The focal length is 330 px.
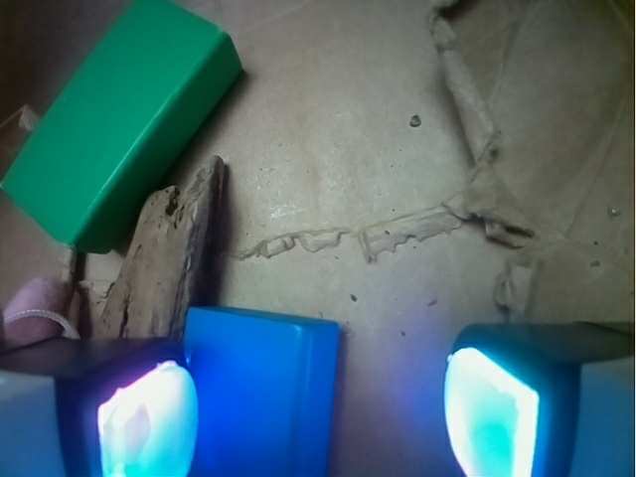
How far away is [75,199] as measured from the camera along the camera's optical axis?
72 millimetres

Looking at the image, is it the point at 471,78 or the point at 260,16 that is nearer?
the point at 471,78

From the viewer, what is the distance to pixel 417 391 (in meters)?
0.067

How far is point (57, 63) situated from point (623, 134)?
15.3cm

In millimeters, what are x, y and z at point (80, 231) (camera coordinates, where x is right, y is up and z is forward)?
(-49, 3, 71)

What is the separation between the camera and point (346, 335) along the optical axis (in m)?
0.072

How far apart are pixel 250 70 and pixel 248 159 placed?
2.4 cm

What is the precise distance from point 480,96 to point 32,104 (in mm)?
127

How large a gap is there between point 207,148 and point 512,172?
7.0cm

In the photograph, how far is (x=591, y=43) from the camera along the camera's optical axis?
63mm

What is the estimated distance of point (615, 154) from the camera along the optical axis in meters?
0.062

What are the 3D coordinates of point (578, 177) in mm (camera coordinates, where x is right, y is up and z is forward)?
(56, 13, 63)

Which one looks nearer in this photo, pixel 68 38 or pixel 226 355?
pixel 226 355

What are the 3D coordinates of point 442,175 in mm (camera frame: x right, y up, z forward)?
(31, 15, 71)

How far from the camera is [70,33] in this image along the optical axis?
9.4 cm

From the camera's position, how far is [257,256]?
78mm

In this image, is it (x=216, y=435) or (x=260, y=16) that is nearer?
(x=216, y=435)

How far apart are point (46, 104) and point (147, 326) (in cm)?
8.1

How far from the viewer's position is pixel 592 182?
0.062 metres

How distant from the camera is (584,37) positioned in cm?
6.3
